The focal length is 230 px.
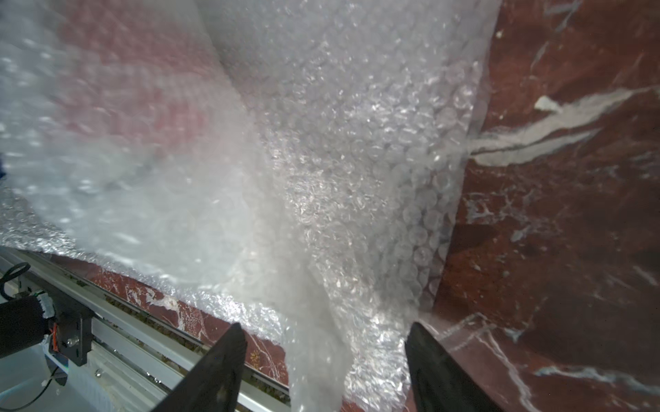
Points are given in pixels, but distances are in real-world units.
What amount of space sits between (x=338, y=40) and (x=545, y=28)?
0.10m

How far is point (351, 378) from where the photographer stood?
150 mm

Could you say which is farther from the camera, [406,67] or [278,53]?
[278,53]

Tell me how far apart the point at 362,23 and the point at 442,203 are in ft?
0.34

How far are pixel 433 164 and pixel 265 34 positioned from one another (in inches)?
5.29

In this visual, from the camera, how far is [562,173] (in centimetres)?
10.7

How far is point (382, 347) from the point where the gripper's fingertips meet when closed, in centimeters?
6.7

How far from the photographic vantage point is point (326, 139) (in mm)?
144

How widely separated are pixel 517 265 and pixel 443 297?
39mm

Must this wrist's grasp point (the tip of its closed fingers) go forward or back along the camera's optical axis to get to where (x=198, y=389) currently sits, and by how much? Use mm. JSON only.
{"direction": "back", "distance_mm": 32}

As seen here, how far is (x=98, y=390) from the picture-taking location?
0.963 feet

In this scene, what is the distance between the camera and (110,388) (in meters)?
0.28

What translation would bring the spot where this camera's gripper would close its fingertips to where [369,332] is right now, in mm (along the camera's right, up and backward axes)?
(27, -25, -49)

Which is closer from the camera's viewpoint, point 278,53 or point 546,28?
point 546,28

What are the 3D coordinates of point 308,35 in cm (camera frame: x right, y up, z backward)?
(-1.0, 9.7, -14.3)

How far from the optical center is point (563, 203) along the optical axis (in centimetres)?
10.7

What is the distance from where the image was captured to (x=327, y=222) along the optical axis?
0.15 m

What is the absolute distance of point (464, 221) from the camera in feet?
0.41

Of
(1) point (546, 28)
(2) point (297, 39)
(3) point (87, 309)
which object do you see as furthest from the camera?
(3) point (87, 309)

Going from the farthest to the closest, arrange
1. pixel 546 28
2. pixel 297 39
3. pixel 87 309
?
pixel 87 309 > pixel 297 39 > pixel 546 28

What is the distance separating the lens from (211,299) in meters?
0.19

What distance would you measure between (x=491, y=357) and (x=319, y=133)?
0.15 m

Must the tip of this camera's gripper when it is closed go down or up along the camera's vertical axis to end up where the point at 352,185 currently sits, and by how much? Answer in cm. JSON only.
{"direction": "up", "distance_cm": 6.0}

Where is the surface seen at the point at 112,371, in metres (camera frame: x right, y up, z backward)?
(-0.254, -0.189, -0.278)

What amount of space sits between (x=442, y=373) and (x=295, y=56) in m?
0.16

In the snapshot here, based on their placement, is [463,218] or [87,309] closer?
[463,218]

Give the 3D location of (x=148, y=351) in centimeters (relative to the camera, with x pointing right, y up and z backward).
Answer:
(-19.6, -15.5, -25.8)
